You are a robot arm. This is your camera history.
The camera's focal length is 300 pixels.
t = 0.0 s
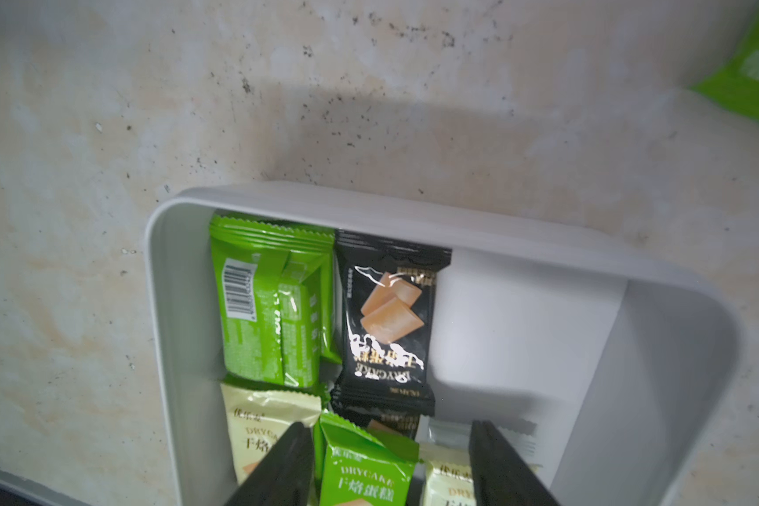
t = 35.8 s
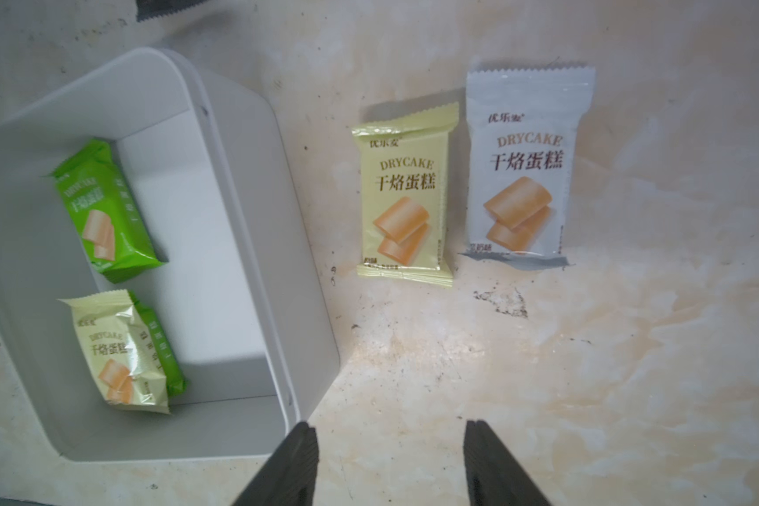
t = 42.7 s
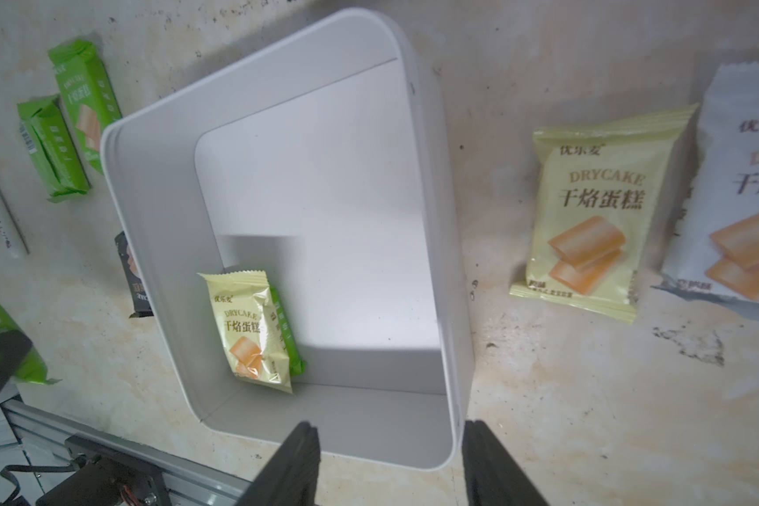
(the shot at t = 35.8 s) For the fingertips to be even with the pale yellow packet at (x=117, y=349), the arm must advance 8.1 centimeters.
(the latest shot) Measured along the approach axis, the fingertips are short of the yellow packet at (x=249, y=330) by 9.0 centimeters.
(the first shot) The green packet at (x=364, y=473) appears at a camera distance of 14.2 centimeters.
